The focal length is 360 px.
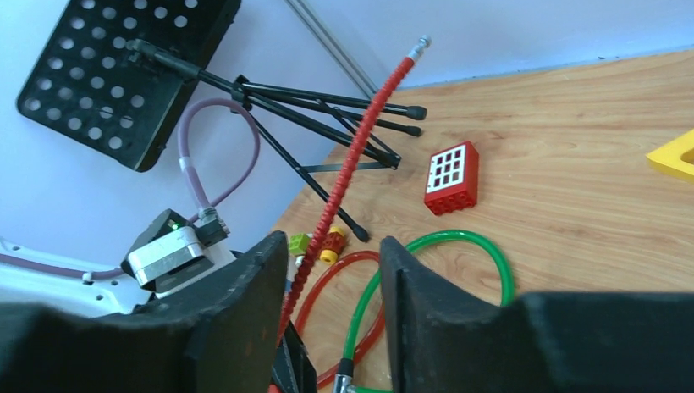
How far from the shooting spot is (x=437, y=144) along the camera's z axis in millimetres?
619

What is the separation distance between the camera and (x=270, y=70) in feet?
2.819

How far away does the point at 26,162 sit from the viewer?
0.670 meters

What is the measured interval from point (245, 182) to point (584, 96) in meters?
0.687

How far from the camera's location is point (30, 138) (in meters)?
0.668

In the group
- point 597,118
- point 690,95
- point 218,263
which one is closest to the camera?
point 218,263

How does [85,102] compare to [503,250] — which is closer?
[503,250]

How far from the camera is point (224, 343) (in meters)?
0.080

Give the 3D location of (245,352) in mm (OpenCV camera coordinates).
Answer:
(-27, 41, 96)

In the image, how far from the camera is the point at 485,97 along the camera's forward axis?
2.006 ft

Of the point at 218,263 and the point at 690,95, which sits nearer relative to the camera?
the point at 218,263

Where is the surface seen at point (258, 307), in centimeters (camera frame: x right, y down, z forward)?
(-2.6, 3.3, 10.8)

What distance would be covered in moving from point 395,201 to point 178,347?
54.9cm

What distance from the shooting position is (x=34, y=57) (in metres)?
0.657

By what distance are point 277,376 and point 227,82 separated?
1.655 feet

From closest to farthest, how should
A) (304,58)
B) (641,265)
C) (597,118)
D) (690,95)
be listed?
(641,265)
(690,95)
(597,118)
(304,58)

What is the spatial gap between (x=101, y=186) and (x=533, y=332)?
86.6 centimetres

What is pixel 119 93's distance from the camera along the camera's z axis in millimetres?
662

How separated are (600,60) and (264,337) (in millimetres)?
600

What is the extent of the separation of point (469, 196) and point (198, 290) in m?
0.425

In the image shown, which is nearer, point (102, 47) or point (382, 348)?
point (382, 348)

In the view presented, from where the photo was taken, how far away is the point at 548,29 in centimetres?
52.1

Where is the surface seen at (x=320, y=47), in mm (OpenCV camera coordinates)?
(-67, -372, 908)
